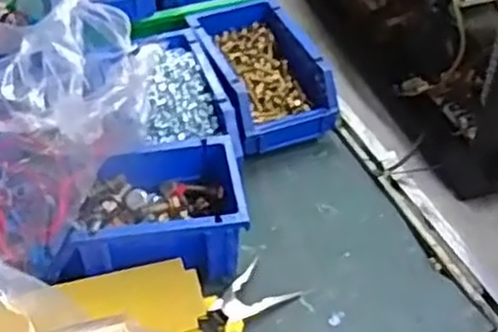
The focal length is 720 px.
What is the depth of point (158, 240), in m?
0.568
